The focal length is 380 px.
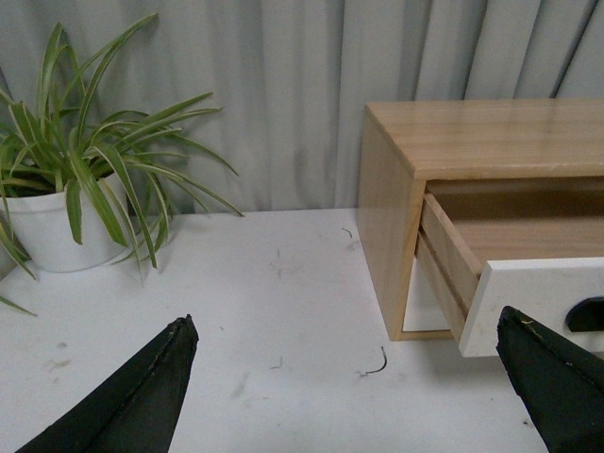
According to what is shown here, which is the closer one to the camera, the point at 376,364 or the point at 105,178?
the point at 376,364

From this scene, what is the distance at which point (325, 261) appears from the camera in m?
0.57

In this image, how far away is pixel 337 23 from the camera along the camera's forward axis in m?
0.54

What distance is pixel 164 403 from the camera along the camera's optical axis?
8.2 centimetres

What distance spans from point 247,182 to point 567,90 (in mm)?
527

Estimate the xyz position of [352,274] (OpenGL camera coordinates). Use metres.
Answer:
(0.072, -0.061, -0.540)

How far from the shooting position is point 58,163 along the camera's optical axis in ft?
1.66

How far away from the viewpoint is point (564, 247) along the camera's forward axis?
36.0cm

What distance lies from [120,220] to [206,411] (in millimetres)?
289

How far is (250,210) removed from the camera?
706 mm

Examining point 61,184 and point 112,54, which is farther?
point 112,54

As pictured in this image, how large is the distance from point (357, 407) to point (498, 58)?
0.51 m

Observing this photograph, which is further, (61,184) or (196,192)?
(196,192)

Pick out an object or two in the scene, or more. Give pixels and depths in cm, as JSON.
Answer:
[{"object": "white pot", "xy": [57, 236], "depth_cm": 50.4}]

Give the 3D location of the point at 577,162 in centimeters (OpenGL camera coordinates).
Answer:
(23.5, 5.9, -31.8)

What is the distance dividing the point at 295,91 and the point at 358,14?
0.14m

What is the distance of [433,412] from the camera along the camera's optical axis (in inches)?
13.91

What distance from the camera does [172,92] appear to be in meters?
0.58
